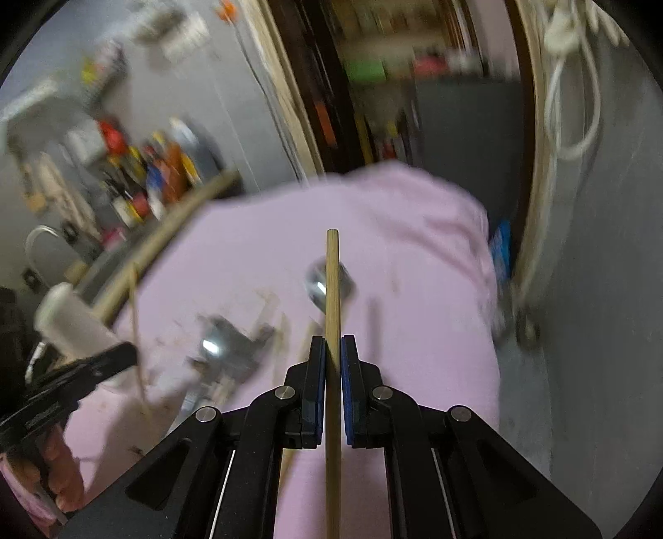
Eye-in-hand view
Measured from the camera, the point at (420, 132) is 33.4 in away.
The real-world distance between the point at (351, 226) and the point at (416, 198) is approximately 3.3 in.
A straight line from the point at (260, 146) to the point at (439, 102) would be 26.6 in long.
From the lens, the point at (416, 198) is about 10.8 in away.
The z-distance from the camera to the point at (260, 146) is 26.3 in.
